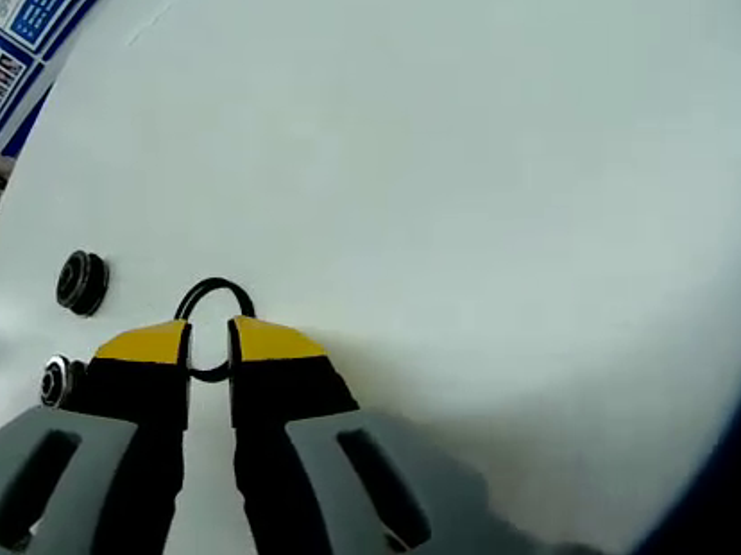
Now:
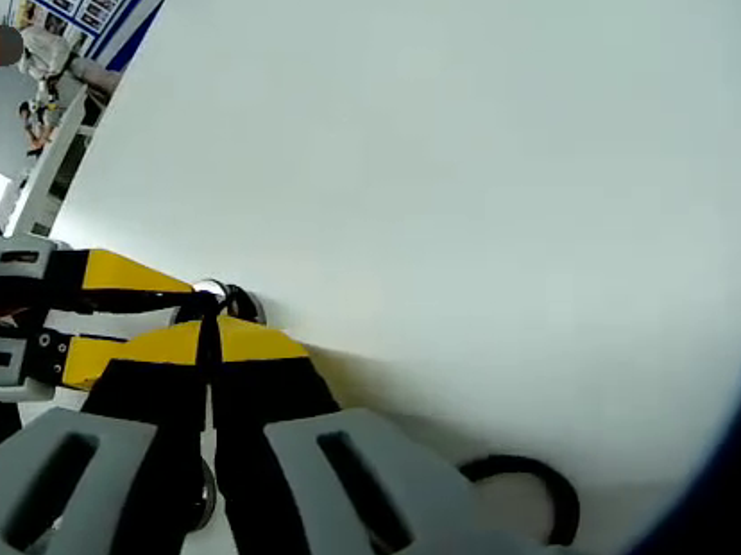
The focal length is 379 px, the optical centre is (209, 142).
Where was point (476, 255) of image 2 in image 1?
[195, 195]
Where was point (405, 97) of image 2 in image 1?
[176, 133]
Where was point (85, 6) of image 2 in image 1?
out of view
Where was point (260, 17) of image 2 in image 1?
[115, 98]
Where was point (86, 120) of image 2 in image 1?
out of view
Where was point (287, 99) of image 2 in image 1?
[124, 148]
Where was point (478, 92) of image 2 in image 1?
[205, 122]
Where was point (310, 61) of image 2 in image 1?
[138, 124]
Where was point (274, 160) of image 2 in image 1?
[116, 184]
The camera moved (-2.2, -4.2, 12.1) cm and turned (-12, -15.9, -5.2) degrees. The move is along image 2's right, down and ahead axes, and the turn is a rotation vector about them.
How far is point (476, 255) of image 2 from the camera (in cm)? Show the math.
In image 1: (195, 195)
Lens distortion: too large to triangulate
Estimated depth ~ 7.8 cm
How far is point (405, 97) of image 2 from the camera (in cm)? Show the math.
In image 1: (176, 133)
Lens distortion: too large to triangulate
Estimated depth ~ 12.8 cm
